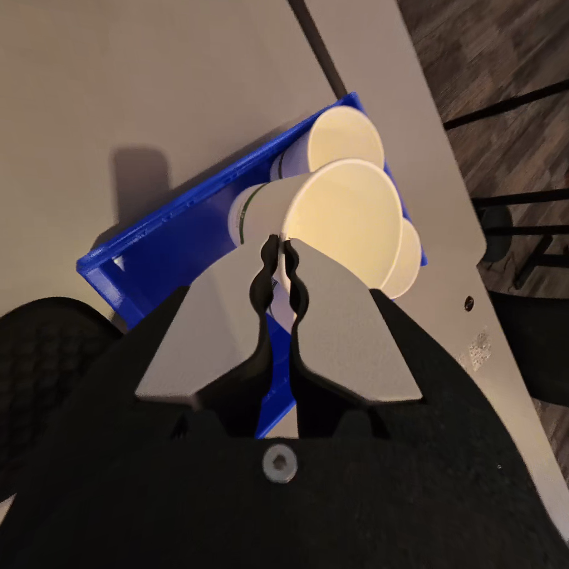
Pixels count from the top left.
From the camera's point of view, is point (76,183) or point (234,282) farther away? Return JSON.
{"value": "point (76,183)"}
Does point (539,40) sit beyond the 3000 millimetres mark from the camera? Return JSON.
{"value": false}
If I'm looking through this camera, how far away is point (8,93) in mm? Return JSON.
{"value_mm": 227}
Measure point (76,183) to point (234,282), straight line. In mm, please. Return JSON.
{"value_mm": 258}
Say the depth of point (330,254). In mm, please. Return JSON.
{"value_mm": 185}
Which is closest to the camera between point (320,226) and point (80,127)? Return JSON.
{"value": "point (320,226)"}
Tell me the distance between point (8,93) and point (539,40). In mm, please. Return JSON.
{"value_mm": 2906}
